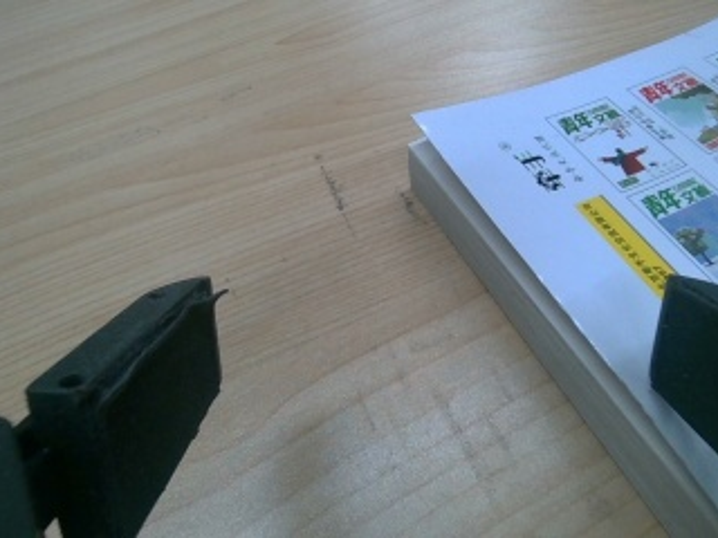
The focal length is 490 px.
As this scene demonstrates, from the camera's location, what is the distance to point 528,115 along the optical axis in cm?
14.7

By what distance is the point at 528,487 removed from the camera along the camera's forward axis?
0.11 m

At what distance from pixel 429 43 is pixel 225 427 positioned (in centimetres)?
17.6

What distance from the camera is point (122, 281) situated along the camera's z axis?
16.3 cm

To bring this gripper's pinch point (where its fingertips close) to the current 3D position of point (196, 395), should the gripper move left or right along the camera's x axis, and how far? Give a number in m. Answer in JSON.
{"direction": "left", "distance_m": 0.042}

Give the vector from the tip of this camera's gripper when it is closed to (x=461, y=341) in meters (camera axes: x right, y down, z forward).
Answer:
(0.013, 0.013, 0.022)

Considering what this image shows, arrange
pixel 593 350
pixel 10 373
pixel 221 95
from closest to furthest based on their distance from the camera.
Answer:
pixel 593 350 → pixel 10 373 → pixel 221 95

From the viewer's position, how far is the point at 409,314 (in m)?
0.14

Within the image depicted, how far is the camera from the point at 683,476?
0.303ft

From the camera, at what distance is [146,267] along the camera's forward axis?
16.5 centimetres

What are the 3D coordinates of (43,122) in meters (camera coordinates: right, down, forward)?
(-0.137, -0.064, 0.218)

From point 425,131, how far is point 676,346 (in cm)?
8.8

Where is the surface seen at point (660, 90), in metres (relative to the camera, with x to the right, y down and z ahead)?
(0.097, -0.058, 0.151)

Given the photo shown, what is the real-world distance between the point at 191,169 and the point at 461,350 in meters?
0.12

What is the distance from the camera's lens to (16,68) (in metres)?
0.24

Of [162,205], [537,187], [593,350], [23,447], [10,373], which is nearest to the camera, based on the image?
[23,447]

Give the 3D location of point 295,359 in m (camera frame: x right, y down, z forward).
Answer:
(-0.018, 0.026, 0.139)

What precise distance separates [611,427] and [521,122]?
0.09 metres

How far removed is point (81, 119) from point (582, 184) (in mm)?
203

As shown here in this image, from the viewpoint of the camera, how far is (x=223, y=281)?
15.7 centimetres

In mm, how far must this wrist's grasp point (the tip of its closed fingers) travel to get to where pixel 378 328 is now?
31

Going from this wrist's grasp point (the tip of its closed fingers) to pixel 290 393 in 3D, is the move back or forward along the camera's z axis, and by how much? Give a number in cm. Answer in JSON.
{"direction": "forward", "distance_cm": 2.1}

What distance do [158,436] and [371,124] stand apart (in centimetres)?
14.5

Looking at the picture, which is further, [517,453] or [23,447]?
[517,453]

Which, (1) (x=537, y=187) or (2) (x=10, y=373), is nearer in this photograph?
(1) (x=537, y=187)

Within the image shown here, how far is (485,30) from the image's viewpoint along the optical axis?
0.696ft

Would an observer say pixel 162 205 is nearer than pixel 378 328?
No
